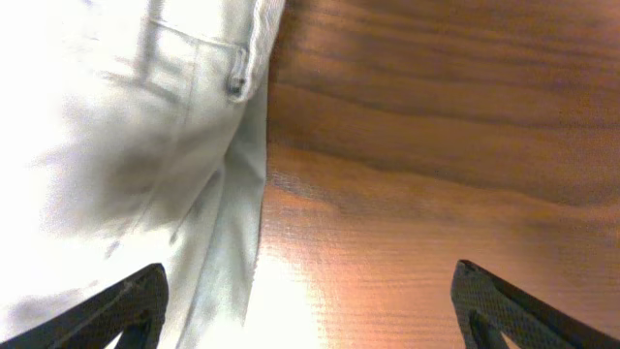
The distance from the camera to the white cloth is thirteen centimetres.
